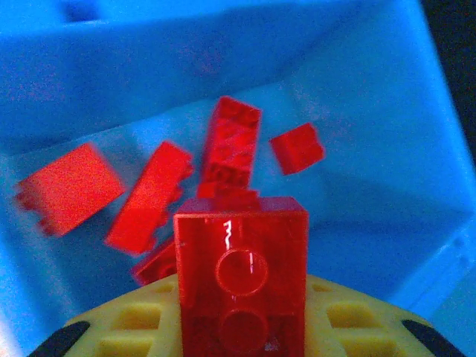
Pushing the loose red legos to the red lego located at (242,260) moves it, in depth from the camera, closer
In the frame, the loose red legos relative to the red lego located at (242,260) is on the left.
